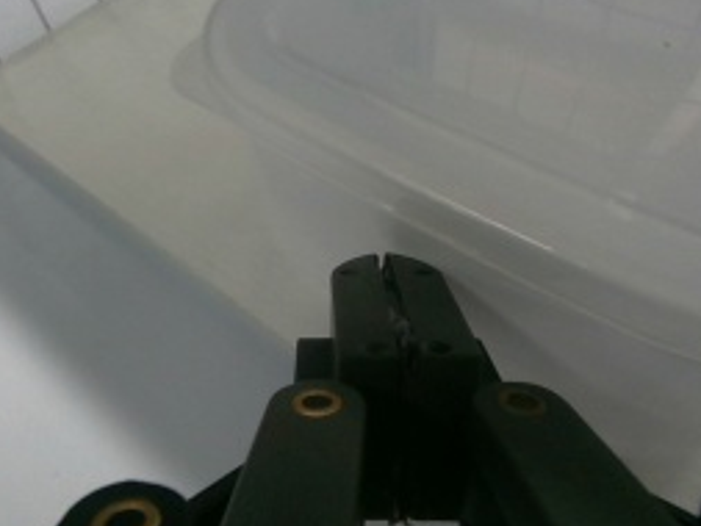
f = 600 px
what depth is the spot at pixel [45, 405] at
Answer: 15.8 centimeters
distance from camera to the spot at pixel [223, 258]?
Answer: 16.5 centimeters
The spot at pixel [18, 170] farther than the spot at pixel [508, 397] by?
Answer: 13.8 centimeters
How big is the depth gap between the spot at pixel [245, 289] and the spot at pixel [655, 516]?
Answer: 10.4 centimeters
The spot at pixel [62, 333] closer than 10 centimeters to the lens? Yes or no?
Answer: No
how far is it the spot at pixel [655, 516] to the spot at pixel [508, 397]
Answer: 2.2 centimeters
